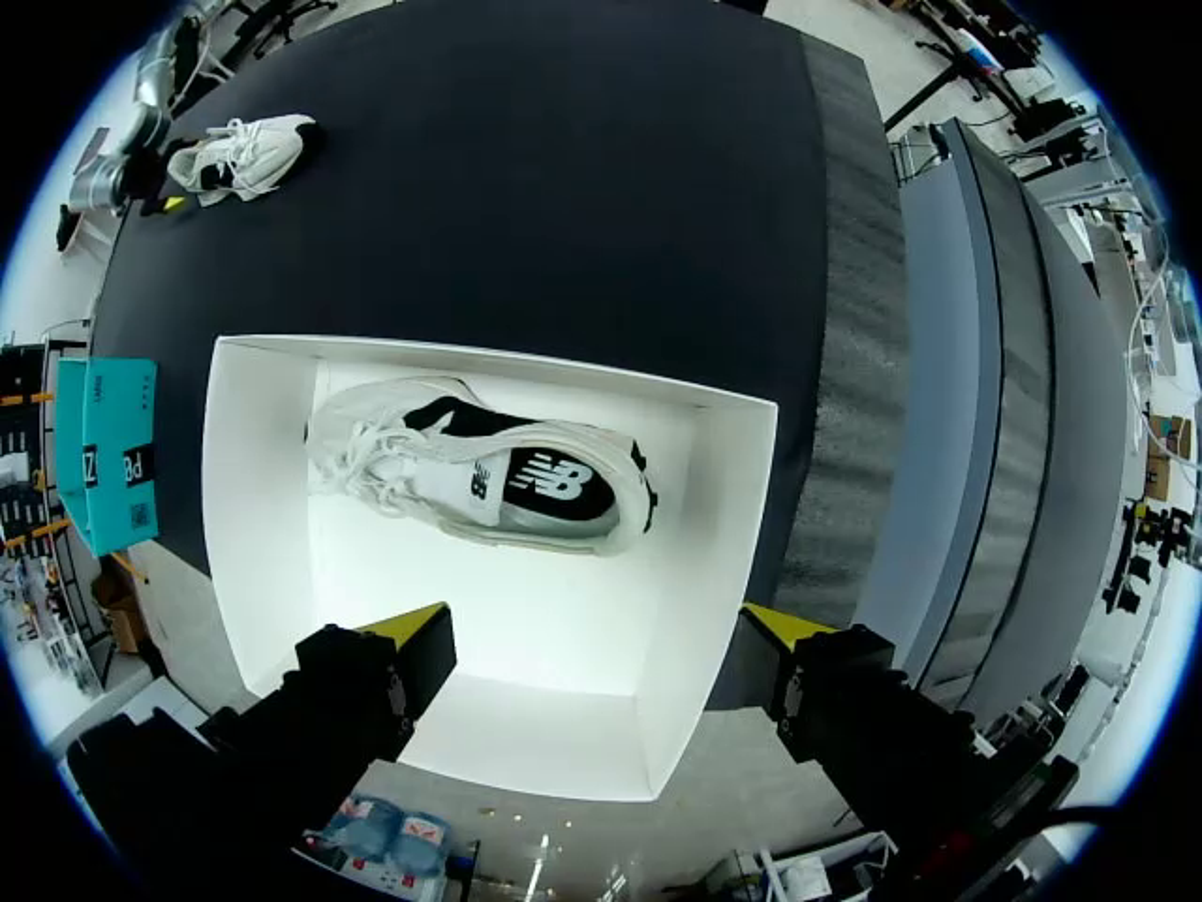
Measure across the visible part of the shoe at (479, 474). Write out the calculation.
True span ≈ 8.7 cm
Edge pixels: (460, 537), (498, 413)
Span in the image = √((498 - 460)² + (537 - 413)²) = 130 px
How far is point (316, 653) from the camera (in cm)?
5.8
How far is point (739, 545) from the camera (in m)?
0.211
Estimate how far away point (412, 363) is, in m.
0.295
